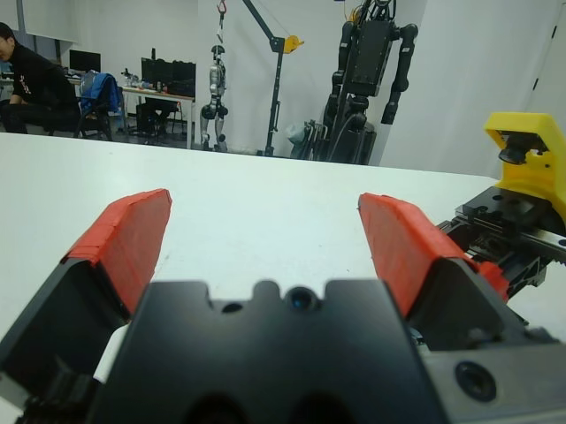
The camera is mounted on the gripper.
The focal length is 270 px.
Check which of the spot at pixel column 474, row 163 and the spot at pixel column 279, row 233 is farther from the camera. the spot at pixel column 474, row 163
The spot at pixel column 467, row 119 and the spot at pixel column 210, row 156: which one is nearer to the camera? the spot at pixel column 210, row 156
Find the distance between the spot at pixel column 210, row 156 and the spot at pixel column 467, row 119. 280 centimeters
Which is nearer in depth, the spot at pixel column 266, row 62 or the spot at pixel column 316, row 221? the spot at pixel column 316, row 221
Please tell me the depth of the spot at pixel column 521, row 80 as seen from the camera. 232 centimeters
